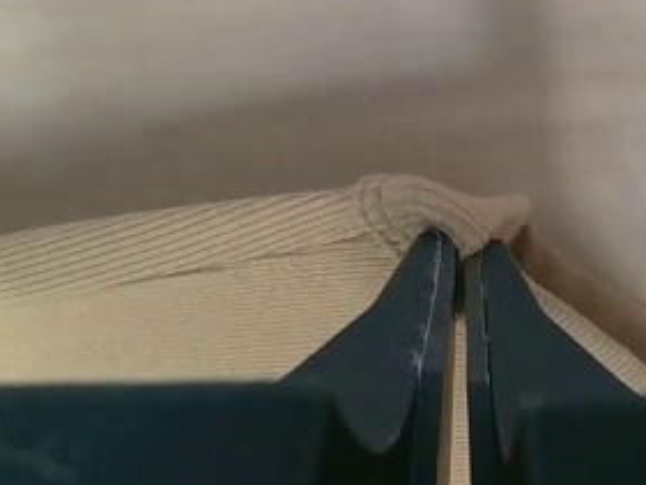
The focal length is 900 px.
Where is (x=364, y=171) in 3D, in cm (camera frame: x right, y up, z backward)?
(1.0, 1.6, -20.3)

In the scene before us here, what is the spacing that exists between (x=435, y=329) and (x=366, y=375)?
0.72 inches

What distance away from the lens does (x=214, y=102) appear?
0.210 metres

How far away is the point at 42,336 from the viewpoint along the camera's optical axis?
20.8 centimetres

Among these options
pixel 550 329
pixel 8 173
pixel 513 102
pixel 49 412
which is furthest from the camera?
pixel 8 173

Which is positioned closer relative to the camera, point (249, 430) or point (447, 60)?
point (249, 430)

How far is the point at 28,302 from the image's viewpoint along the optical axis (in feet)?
0.649

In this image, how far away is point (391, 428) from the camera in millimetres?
75

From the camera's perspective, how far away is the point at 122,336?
203mm

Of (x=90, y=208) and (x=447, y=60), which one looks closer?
(x=447, y=60)

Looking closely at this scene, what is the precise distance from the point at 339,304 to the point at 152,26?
3.08 inches

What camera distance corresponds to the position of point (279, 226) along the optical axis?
0.562 ft

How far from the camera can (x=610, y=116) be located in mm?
180

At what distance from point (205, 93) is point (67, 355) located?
65mm

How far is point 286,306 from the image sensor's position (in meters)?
0.187

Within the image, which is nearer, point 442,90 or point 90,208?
point 442,90

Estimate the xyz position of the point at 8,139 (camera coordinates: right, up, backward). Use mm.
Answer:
(-76, 26, -233)

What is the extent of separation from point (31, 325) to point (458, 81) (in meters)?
0.104

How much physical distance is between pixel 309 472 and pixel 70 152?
7.72 inches

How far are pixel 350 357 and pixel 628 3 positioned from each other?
4.44 inches

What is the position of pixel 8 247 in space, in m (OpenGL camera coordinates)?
(-0.060, 0.000, -0.188)

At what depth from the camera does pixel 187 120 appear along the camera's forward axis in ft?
0.703

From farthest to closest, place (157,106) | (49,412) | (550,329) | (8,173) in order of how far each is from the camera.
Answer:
(8,173) > (157,106) > (550,329) > (49,412)
